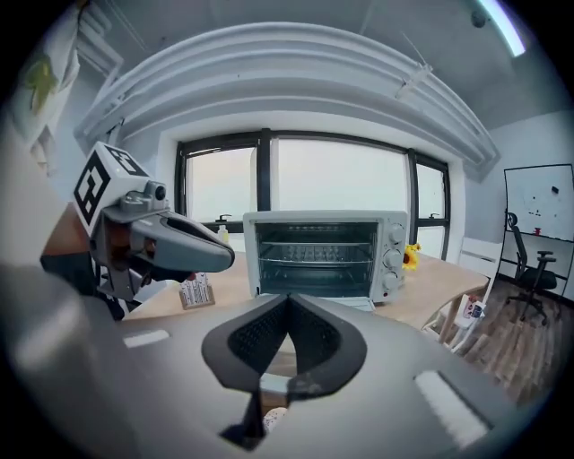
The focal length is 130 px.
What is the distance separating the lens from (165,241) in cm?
8.8

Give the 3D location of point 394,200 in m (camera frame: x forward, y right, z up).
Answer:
(1.296, 1.199, 0.312)

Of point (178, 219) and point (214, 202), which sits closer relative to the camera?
point (178, 219)

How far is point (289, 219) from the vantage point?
1.056 feet

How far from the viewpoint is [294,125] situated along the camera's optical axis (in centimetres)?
103.6

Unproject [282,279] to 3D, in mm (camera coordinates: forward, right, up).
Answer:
(506, -23, -201)

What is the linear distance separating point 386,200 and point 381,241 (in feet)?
4.454

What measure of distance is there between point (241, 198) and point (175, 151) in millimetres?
896

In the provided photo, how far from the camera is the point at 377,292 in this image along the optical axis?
30.6 cm

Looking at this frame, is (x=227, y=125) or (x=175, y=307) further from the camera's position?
(x=227, y=125)

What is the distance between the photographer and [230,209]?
1257mm

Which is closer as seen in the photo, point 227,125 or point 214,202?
point 227,125

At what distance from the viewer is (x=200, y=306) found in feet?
1.097

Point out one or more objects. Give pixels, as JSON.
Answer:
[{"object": "toaster oven", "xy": [323, 252]}]

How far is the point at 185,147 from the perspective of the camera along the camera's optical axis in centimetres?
108.7

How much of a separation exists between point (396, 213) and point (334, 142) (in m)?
1.257

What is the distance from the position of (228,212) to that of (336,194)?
1.086m

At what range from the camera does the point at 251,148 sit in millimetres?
1165
